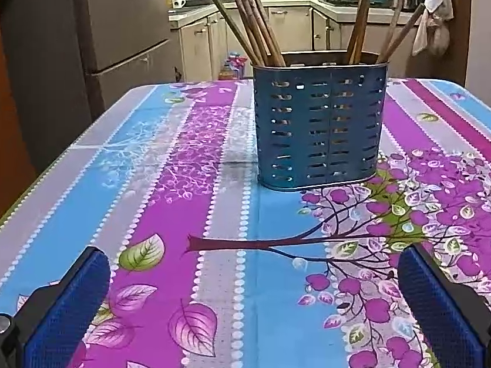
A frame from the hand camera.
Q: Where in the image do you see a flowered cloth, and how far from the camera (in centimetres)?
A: (195, 330), 24.4 cm
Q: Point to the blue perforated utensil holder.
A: (321, 127)
